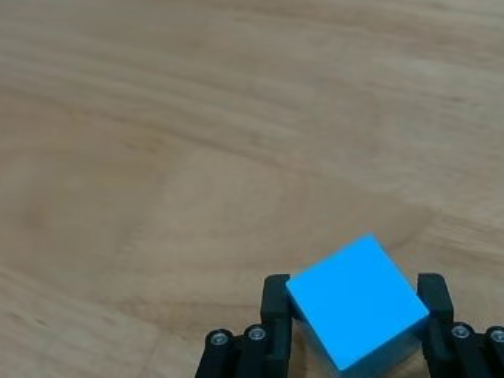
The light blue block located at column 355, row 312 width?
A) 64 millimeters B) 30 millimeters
B)
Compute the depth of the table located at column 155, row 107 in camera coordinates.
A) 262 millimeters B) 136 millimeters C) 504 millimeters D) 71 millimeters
A)
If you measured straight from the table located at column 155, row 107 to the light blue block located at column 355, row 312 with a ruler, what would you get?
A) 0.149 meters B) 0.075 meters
A)
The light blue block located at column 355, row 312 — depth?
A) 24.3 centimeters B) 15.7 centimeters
B)
